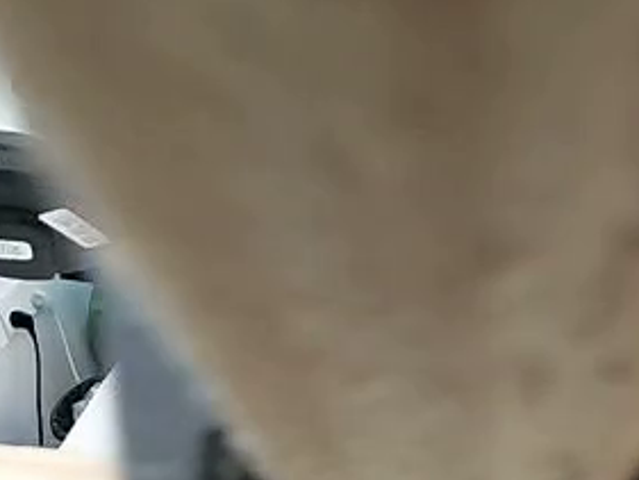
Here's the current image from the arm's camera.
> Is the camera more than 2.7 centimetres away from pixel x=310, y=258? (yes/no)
Yes.
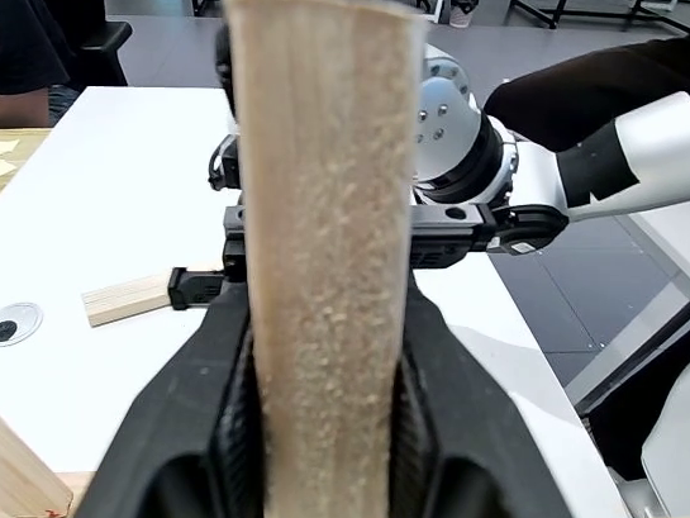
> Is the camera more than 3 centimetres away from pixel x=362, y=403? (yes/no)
Yes.
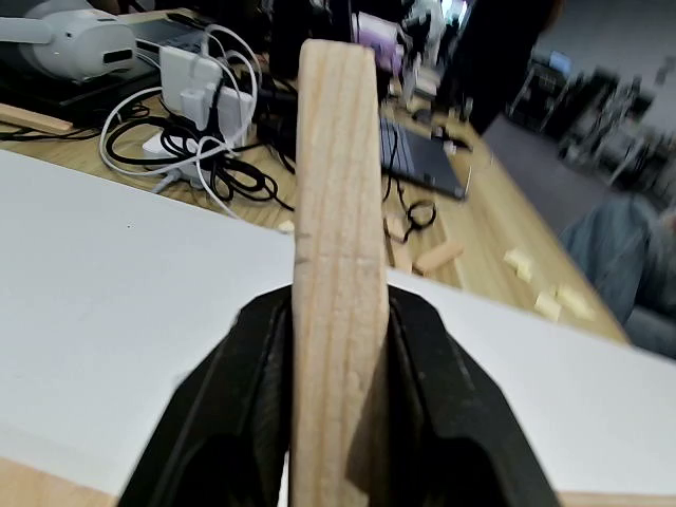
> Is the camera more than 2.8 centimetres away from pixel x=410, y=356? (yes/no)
Yes.
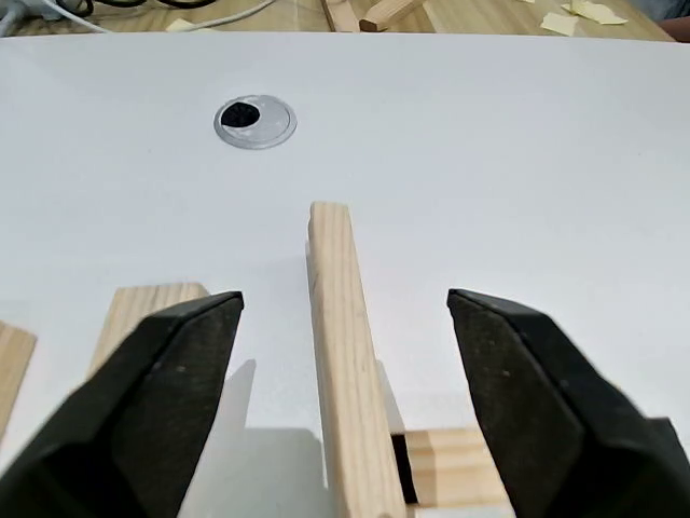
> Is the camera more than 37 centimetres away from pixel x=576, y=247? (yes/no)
No.
